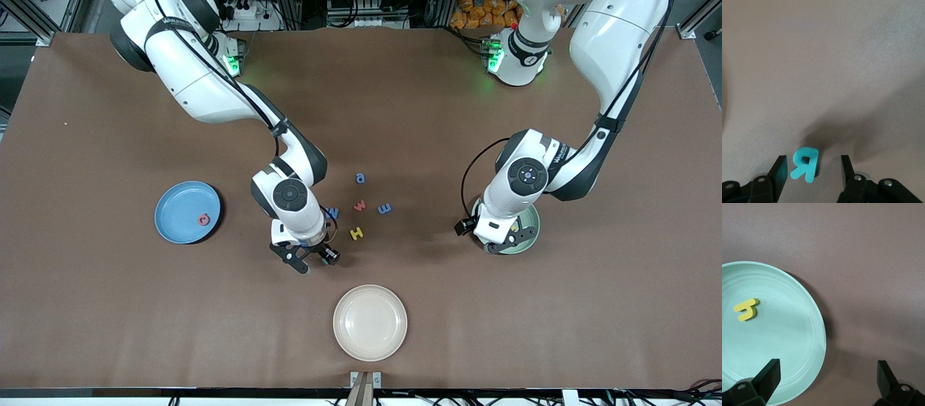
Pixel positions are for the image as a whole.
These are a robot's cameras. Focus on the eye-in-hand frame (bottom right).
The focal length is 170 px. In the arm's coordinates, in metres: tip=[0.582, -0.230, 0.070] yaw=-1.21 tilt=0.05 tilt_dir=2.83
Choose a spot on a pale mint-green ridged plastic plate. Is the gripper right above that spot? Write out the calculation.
Pale mint-green ridged plastic plate: at (804, 329)
Where the gripper would land: (833, 342)
Error right in the image ≈ -0.041 m
Error up in the image ≈ 0.021 m
Image right, in the arm's axes = (cos(yaw), sin(yaw)) = (cos(-1.21), sin(-1.21)) = (0.353, -0.936)
Image up, in the arm's axes = (-sin(yaw), cos(yaw)) = (0.936, 0.353)
Move = error right * image right + error up * image up = -0.041 * (0.353, -0.936) + 0.021 * (0.936, 0.353) = (0.005, 0.046) m
Target = tip + move = (0.582, -0.230) + (0.005, 0.046) = (0.587, -0.184) m
Length of the move = sqrt(0.005^2 + 0.046^2) = 0.046 m
Lined up (within 0.02 m)? 0.046 >= 0.02, so no
